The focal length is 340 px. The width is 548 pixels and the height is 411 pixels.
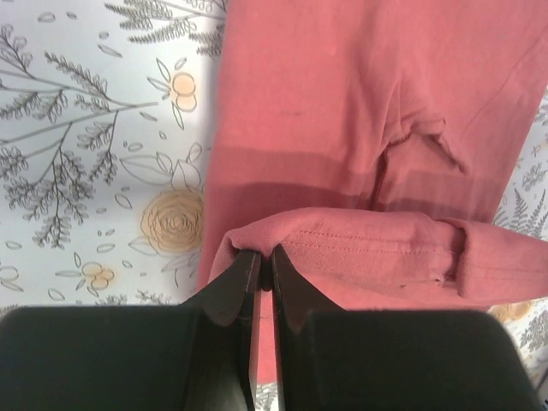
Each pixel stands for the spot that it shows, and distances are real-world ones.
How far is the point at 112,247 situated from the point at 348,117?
0.146 meters

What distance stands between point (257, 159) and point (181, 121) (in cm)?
4.2

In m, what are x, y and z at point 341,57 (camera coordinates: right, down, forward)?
(0.038, -0.078, 0.173)

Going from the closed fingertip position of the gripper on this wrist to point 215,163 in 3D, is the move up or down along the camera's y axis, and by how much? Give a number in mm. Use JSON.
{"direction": "up", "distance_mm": 40}

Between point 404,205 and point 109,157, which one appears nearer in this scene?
point 109,157

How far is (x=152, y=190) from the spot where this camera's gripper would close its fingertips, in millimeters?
68

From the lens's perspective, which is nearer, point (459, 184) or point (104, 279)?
point (104, 279)

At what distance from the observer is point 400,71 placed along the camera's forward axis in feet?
0.575

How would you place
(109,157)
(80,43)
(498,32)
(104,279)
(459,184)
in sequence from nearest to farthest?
(80,43) → (109,157) → (104,279) → (498,32) → (459,184)

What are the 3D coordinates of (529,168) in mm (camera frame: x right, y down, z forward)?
(221, -34, 279)

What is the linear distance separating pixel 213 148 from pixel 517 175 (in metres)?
0.260

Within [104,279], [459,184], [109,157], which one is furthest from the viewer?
[459,184]

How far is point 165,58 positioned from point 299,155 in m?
0.081

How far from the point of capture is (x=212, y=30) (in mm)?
153

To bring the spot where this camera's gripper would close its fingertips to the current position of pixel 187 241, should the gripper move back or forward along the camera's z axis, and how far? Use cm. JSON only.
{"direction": "forward", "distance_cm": 4.1}

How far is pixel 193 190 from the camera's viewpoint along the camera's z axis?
0.590 feet

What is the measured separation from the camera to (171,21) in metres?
0.146

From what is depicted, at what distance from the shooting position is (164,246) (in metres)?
0.187

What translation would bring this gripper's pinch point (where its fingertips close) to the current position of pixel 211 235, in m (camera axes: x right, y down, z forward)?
(-0.028, -0.004, 0.029)

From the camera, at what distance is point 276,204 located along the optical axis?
0.612 feet

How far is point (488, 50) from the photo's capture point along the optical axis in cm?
20.8

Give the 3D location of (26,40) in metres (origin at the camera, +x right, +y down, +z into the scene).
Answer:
(-0.095, -0.066, 0.131)

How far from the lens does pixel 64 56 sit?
5.38 inches

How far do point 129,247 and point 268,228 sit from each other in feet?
0.270

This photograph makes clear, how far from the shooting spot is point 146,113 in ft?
0.514

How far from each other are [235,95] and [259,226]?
2.52 inches

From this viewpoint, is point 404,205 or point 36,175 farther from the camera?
point 404,205
